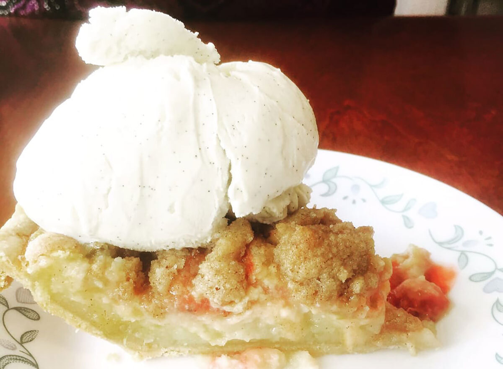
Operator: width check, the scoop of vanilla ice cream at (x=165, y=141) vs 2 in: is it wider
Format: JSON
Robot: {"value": true}
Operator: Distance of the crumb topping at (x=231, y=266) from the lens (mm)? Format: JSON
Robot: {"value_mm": 188}
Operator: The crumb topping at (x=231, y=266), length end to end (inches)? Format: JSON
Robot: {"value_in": 3.9}
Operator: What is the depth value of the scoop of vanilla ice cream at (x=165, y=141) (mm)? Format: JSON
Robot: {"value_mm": 178}
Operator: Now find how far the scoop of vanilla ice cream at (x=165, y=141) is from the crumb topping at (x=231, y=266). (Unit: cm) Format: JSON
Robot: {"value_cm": 3.8}
